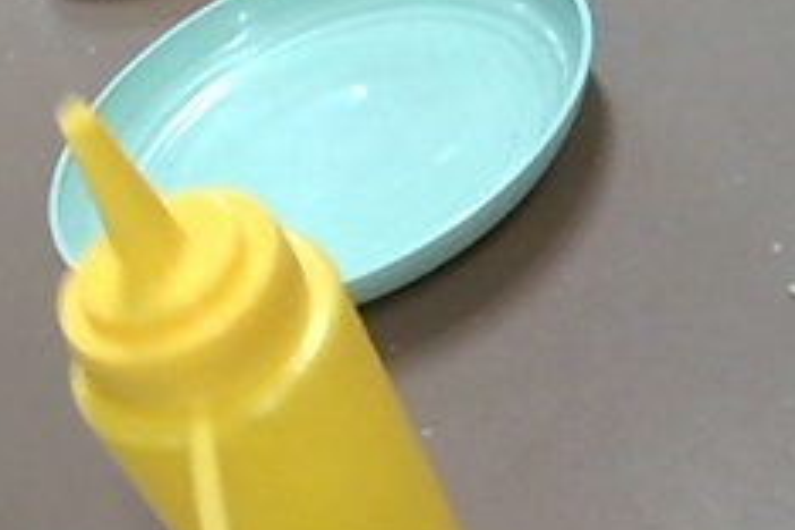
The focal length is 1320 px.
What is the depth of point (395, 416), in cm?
22.8
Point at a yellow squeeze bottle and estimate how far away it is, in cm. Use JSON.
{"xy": [232, 389], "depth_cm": 19.1}
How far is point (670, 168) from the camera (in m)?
0.405
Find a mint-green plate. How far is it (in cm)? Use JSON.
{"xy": [385, 86], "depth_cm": 47.9}
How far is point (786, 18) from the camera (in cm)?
43.3
